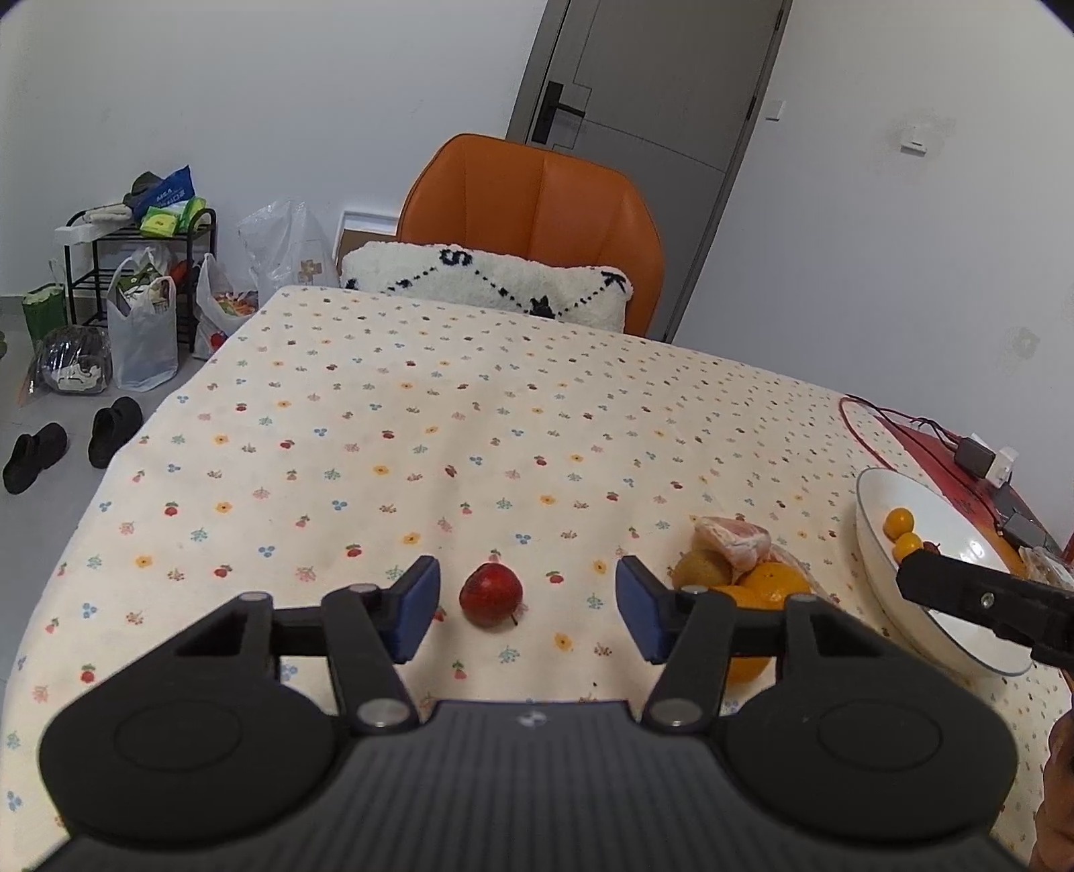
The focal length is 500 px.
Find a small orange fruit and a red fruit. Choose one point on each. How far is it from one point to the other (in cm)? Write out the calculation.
Small orange fruit: pixel (900, 522), depth ≈ 29.9 cm
Red fruit: pixel (490, 594), depth ≈ 17.8 cm
Offset in the image plane ≈ 29.5 cm
Depth offset = 29.9 − 17.8 = 12.1 cm
Straight-line distance = √(offset in the image plane² + depth offset²) = √(29.5² + 12.1²) = 31.9 cm
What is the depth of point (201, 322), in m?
1.421
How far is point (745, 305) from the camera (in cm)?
157.4
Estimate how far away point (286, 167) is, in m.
1.387
